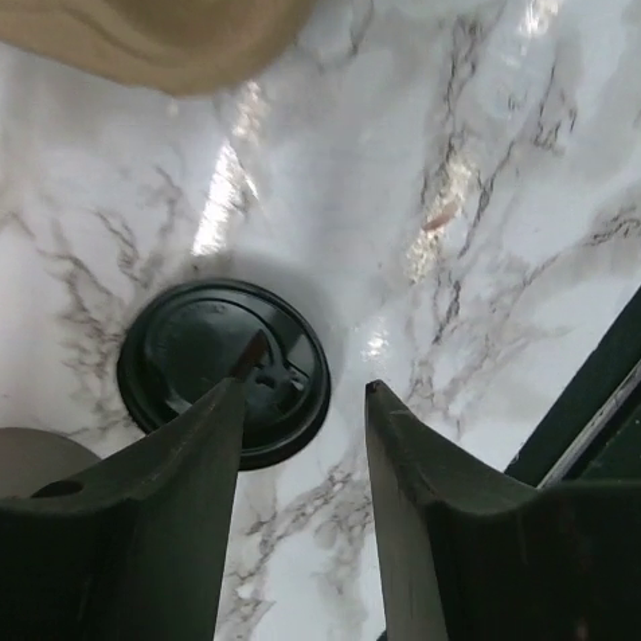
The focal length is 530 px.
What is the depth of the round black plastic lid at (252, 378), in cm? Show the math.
Actual size: about 9.4 cm
Edges: (129, 330), (327, 408)
Apparent size = sqrt((327 - 129)^2 + (408 - 330)^2) = 213 px
Distance = focal length * actual size / apparent size = 530 * 9.4 / 213 = 23.4 cm
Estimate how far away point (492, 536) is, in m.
0.044
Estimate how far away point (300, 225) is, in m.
0.213
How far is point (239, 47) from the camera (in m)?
0.126
